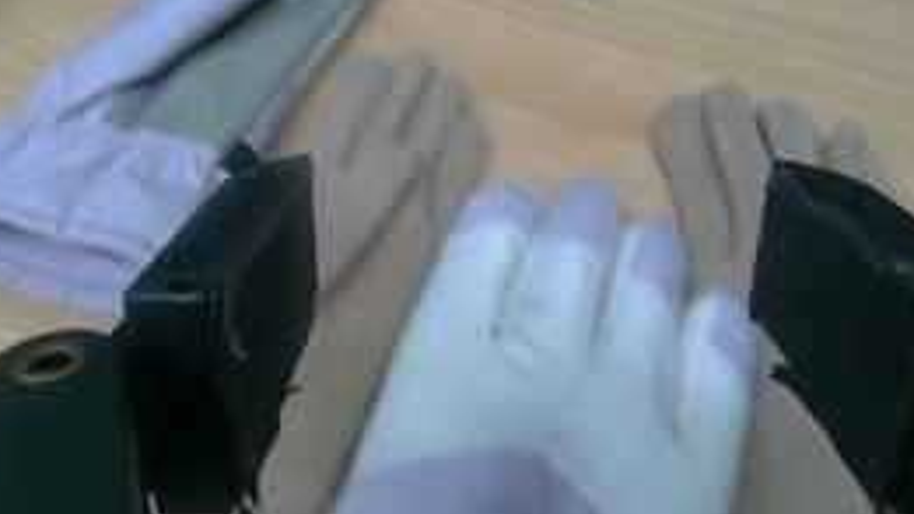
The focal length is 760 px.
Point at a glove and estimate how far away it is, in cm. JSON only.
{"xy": [541, 484], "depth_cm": 20.3}
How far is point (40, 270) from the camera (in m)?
0.286
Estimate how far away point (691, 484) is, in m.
0.208
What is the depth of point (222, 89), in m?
0.315
